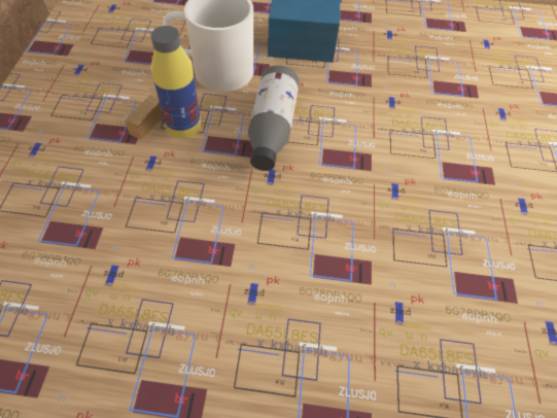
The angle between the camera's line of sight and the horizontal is 58 degrees.
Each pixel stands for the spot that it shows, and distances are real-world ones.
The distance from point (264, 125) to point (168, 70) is 5 inches.
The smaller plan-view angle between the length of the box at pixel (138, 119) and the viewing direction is 25 degrees.
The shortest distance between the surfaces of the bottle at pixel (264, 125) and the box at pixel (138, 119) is 5 inches.
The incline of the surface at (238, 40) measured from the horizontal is 89 degrees.
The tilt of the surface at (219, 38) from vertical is 1 degree.
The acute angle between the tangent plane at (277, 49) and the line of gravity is 0 degrees.
